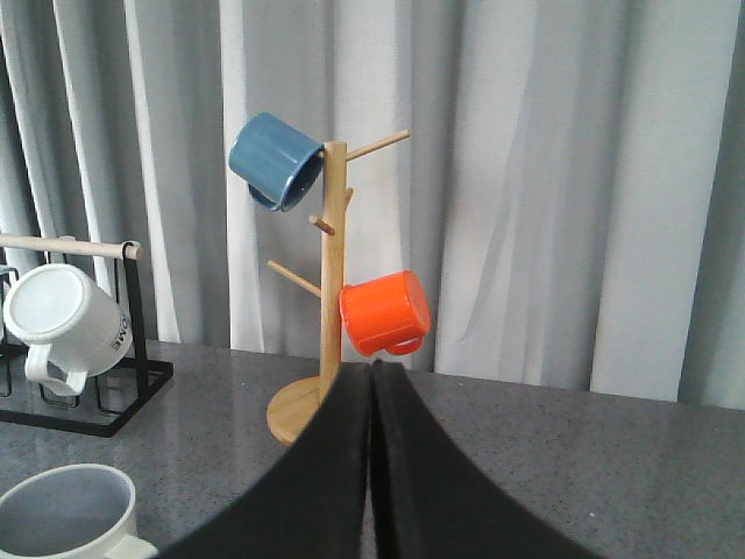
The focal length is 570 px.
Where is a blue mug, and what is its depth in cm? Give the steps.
Location: (277, 160)
Edges: (235, 141), (311, 186)
Size in the image = √((311 - 235)² + (186 - 141)²) = 88 px
True size ≈ 8.1 cm
Distance = focal length · true size / size in the image = 570 · 8.1 / 88 = 52.5 cm
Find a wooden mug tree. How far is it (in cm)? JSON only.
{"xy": [296, 402], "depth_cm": 62.0}
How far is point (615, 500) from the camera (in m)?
0.510
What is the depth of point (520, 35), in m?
0.569
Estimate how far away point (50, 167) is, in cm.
73.3
